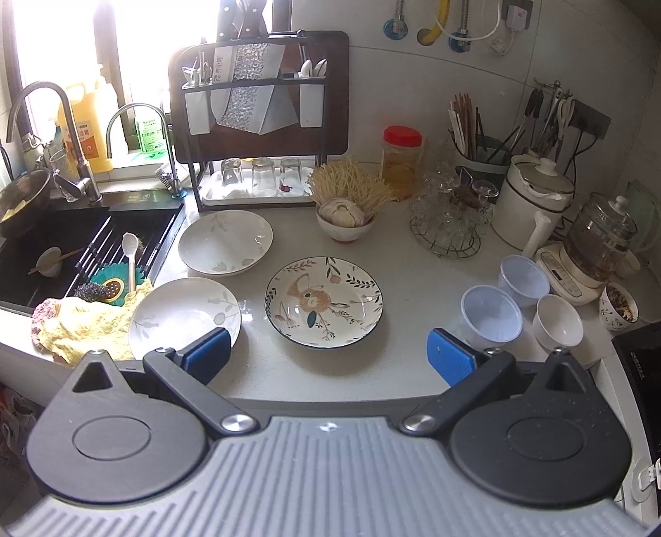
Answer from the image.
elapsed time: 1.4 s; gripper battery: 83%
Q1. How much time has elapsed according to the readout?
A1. 1.4 s

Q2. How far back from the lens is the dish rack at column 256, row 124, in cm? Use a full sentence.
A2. From the viewpoint of this photo, the dish rack at column 256, row 124 is 57.2 cm away.

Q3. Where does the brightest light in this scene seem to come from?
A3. The window at upper left

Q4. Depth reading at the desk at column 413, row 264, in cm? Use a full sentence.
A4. Seen from the camera, the desk at column 413, row 264 lies at a depth of 59.7 cm.

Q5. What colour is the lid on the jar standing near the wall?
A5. The jar's lid is red.

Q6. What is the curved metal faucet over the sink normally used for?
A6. It is used to supply water for washing things in the sink.

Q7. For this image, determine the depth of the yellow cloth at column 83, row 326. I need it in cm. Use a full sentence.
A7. From the viewpoint of this photo, the yellow cloth at column 83, row 326 is 40.7 cm away.

